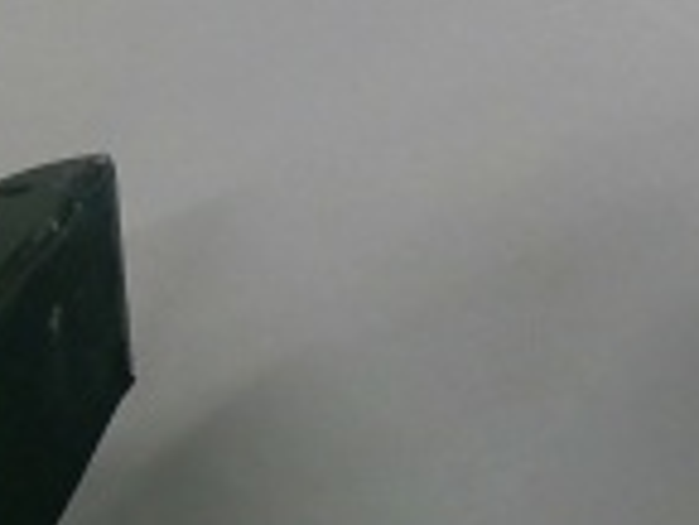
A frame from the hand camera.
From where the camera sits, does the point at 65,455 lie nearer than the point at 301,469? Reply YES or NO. YES
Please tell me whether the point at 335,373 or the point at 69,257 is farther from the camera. the point at 335,373
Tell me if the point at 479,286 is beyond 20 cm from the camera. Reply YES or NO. NO
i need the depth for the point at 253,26 16.9 cm
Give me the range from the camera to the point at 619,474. 14.2 cm
